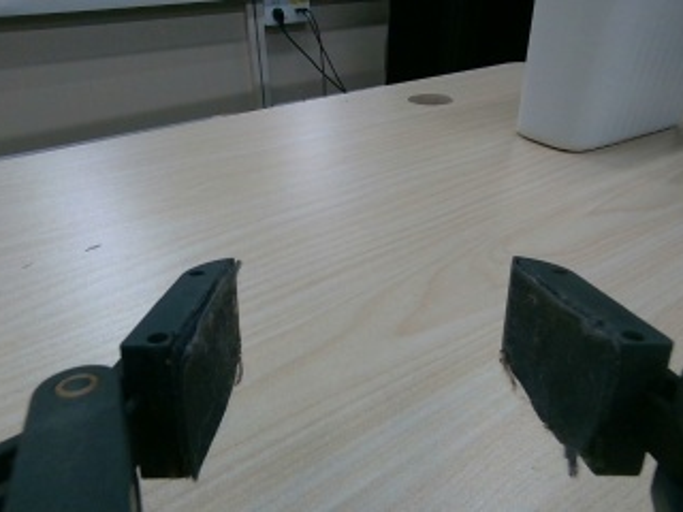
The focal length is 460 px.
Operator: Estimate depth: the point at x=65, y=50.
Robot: Somewhere near 125.6 cm.
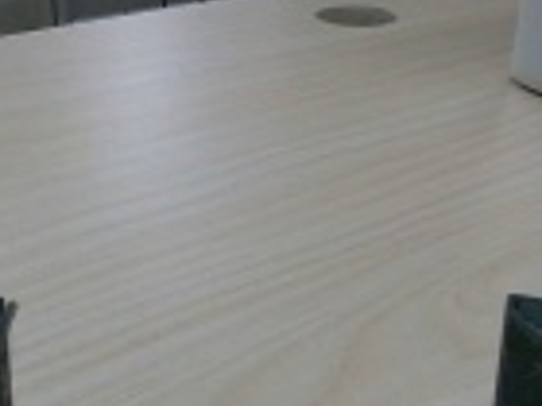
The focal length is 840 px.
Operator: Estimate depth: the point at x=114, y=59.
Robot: Somewhere near 43.7 cm.
